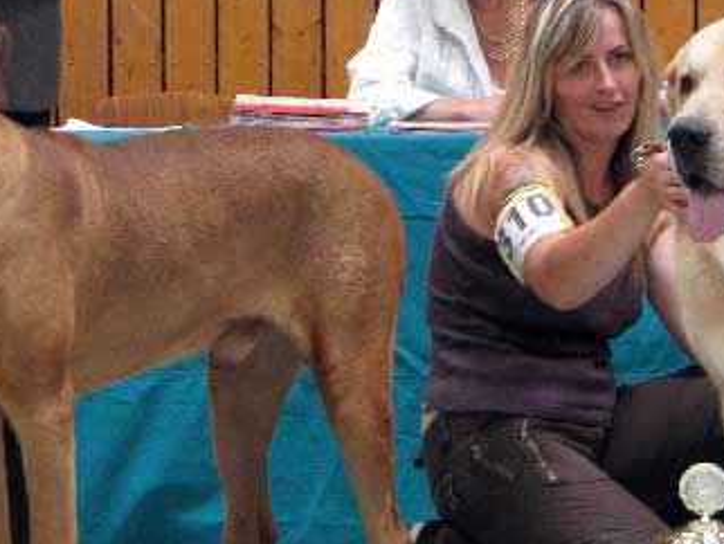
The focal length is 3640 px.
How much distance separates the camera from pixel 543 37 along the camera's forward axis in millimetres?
6141

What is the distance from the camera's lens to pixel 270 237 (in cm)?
586

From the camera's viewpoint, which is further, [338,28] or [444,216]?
[338,28]

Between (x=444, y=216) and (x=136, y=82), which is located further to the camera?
(x=136, y=82)

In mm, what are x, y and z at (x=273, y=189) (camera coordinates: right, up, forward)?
(-143, 132, 5869)

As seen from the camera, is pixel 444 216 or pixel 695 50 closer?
pixel 695 50

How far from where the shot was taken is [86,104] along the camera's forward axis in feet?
42.0

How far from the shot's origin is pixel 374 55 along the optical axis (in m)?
8.96

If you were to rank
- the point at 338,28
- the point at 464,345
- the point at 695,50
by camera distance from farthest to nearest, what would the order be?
the point at 338,28 > the point at 464,345 > the point at 695,50

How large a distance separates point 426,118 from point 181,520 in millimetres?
1471

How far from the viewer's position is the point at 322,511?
728 cm

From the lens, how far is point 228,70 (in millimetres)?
12761

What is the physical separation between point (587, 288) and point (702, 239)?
1.98 ft

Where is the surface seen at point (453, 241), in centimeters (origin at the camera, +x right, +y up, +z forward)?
(16, 5, 636)

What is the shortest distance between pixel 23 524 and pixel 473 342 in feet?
2.86

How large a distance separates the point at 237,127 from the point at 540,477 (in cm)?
78

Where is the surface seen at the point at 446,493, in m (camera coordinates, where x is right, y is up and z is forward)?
(0.15, -0.38, 6.32)

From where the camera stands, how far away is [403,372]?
7300 millimetres

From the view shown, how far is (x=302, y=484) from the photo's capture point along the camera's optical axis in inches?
287

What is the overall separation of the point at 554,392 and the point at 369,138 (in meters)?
1.10

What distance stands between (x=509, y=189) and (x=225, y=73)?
6.86 metres

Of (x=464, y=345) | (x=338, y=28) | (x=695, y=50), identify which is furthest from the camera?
(x=338, y=28)

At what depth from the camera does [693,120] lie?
5.07 metres
